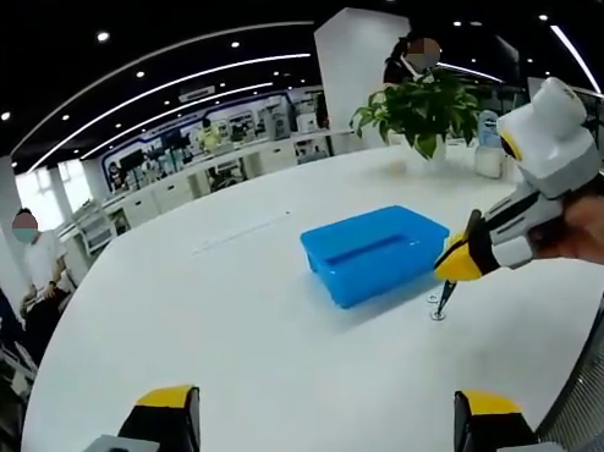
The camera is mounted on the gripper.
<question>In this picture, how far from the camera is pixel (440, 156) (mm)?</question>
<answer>The camera is 689 millimeters from pixel (440, 156).</answer>
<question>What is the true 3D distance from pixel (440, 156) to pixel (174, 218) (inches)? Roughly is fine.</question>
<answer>Estimated: 36 inches.</answer>
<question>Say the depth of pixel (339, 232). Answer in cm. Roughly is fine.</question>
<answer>Around 36 centimeters.</answer>
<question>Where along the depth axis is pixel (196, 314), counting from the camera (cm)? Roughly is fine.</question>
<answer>It's about 33 centimeters away.</answer>
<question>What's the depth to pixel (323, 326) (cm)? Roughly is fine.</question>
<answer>About 27 centimeters from the camera.</answer>
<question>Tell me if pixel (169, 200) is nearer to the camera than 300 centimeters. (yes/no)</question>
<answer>Yes</answer>
